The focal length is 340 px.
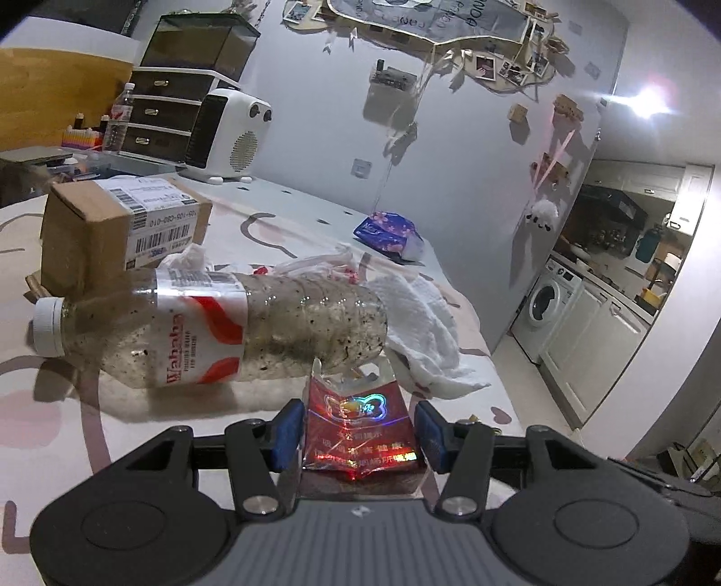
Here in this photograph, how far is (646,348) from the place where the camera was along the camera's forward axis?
139.8 centimetres

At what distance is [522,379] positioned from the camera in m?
2.278

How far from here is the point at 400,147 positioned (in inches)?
36.02

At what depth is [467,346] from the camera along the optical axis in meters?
0.383

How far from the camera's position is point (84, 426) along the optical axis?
123 millimetres

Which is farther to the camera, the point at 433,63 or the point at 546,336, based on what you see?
the point at 546,336

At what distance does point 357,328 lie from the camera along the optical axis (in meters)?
0.221

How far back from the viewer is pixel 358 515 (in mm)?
59

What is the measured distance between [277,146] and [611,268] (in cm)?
300.8

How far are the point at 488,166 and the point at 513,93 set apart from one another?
0.903ft

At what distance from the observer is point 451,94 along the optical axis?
81.8cm

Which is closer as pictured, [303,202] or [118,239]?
[118,239]

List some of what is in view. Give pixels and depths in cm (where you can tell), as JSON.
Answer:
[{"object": "red cigarette pack", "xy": [359, 427], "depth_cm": 13.1}, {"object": "blue tissue packet", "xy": [390, 235], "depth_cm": 61.9}, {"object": "white heater", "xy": [230, 135], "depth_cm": 65.8}, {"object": "cardboard box", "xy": [122, 230], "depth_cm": 16.0}, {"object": "crumpled white paper towel", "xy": [428, 325], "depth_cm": 27.9}, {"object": "dirty clear plastic bottle", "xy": [212, 329]}]

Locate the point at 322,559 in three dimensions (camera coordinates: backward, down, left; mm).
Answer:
(-47, 39, 6)

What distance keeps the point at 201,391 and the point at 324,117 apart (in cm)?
99.1

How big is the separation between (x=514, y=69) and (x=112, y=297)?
3.867 ft

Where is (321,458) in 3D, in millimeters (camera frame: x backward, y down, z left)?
(-116, 47, 14)

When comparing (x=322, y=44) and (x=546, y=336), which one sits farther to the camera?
(x=546, y=336)
